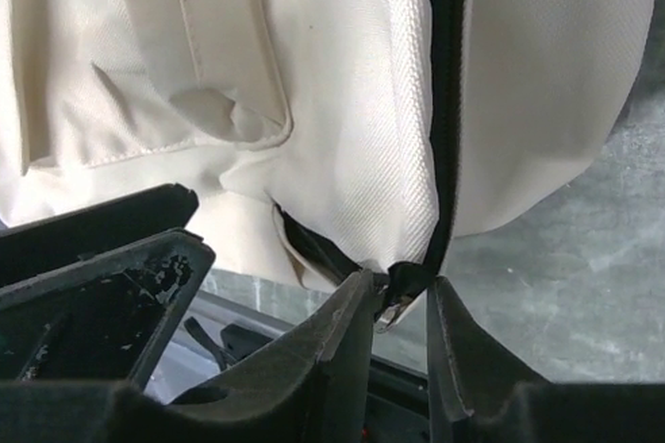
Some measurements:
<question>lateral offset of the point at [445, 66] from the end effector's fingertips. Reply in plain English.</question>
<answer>From here, 1.1 cm right.</answer>
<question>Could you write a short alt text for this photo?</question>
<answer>Dark gripper jaws close in on one end of a zipper on a cream-coloured fabric item.</answer>
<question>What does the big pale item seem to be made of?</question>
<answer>Woven fabric, perhaps canvas</answer>
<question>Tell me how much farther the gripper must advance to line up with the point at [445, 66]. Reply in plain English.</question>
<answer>Estimated 2.0 cm.</answer>
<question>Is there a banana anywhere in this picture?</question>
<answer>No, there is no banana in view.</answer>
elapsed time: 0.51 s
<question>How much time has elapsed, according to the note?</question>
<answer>The elapsed time is 0.51 s.</answer>
